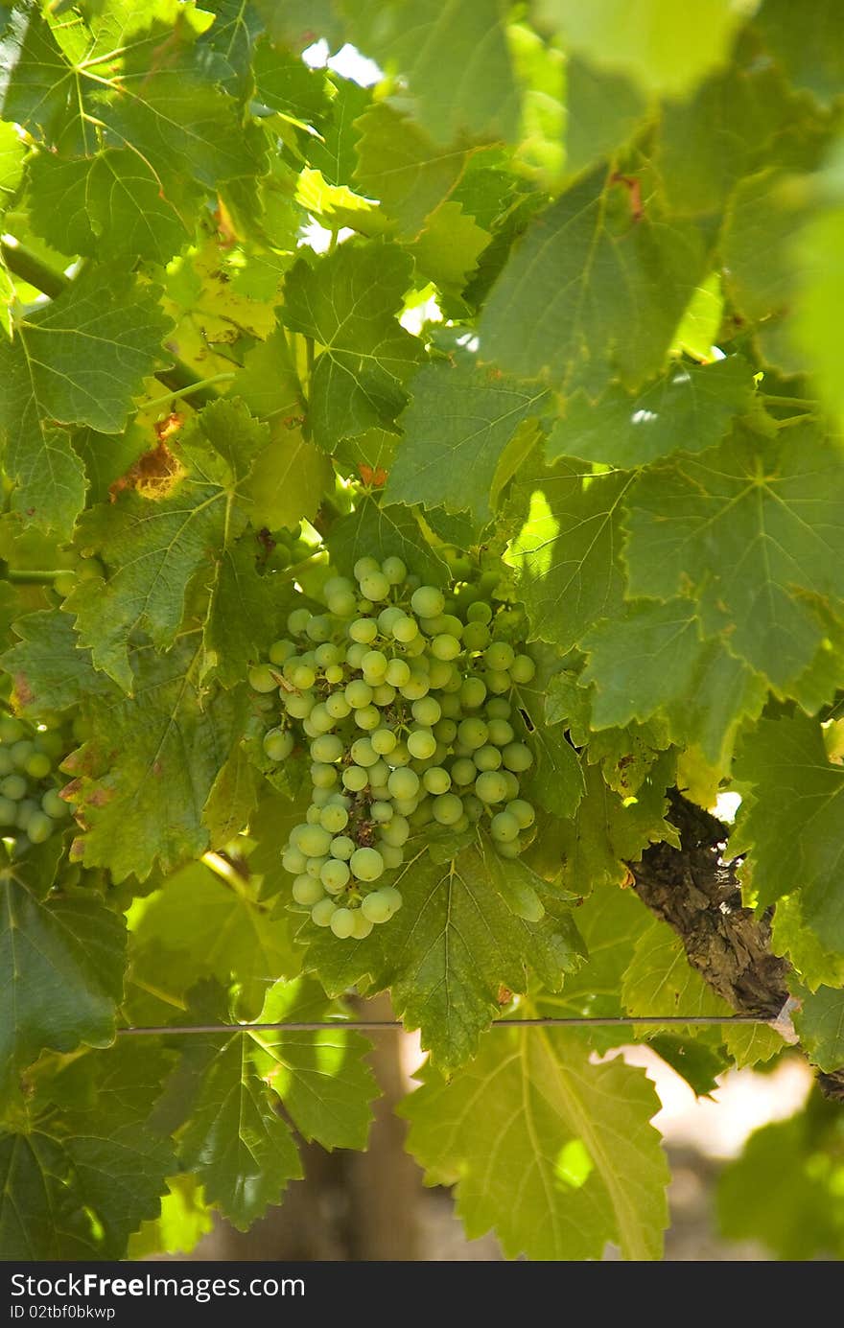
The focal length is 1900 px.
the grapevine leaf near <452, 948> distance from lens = 38.3 inches
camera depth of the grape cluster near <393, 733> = 36.8 inches
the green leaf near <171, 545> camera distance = 37.4 inches
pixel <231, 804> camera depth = 39.6 inches
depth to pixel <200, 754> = 38.9 inches
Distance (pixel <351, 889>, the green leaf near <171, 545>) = 7.6 inches
